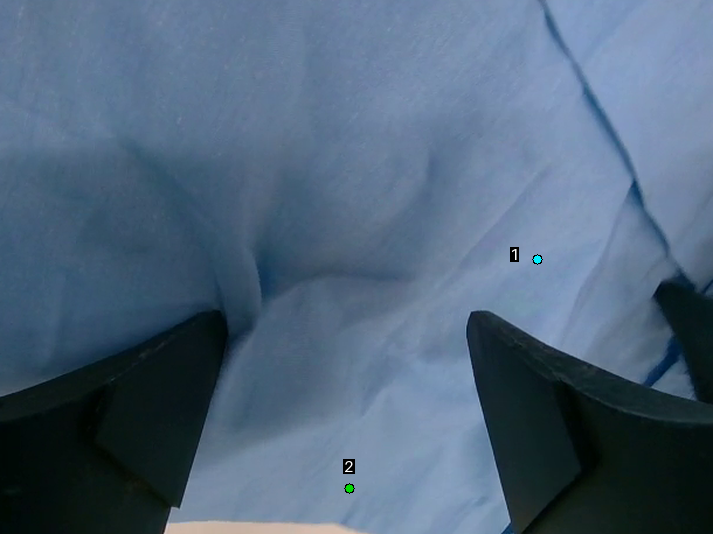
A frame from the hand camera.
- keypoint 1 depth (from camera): 18.5 centimetres
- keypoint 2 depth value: 20.4 centimetres
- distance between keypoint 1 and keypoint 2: 13.0 centimetres
